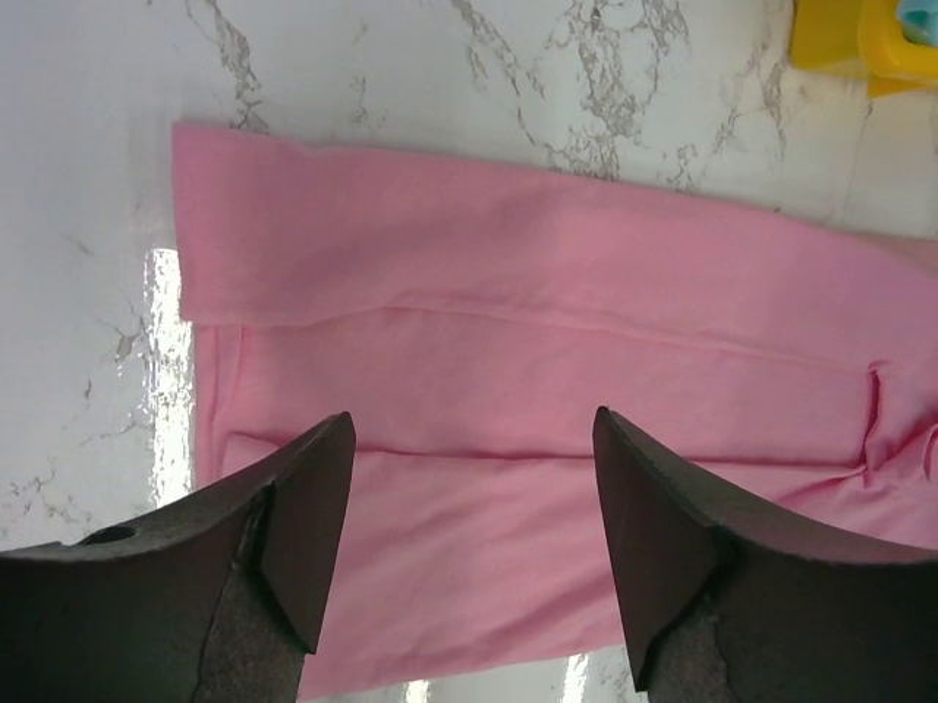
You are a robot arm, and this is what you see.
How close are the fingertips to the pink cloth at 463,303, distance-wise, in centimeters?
12.3 centimeters

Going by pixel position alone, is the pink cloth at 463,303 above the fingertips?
yes

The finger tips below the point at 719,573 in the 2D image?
no

